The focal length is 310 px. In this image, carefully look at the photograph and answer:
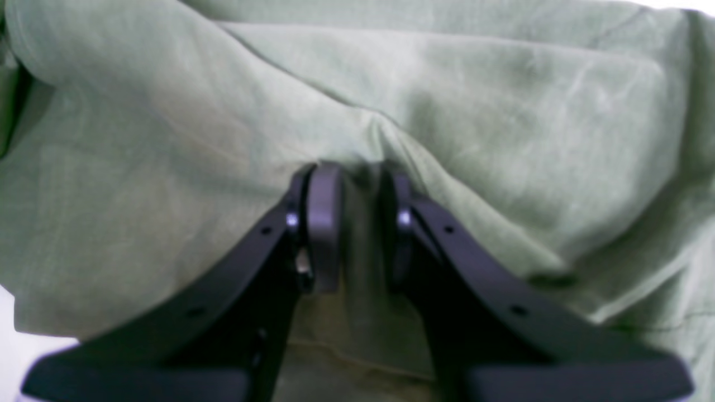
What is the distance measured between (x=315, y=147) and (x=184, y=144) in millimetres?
50

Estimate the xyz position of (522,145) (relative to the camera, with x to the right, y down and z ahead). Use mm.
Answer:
(57, -19, 105)

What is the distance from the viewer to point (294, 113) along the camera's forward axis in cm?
10.5

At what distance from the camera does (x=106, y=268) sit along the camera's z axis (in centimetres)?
11.0

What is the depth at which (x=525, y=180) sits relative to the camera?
10.3cm

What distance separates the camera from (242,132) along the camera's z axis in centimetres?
10.8

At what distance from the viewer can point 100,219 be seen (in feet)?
0.37

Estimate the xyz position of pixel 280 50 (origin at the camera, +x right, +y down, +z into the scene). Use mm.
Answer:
(-28, -56, 113)

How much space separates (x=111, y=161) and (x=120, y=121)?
16 mm

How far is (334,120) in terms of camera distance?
0.343 feet

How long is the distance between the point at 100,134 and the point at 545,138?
0.538 ft

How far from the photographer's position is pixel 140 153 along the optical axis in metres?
0.12

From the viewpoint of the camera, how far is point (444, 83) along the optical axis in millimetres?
112

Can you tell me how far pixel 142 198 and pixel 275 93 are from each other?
0.205 feet

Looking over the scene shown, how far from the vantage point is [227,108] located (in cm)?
10.8

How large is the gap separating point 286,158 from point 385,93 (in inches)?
1.67

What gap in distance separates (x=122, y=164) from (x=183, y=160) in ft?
0.08

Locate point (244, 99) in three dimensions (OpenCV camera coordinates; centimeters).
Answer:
(-3.9, -3.6, 10.6)
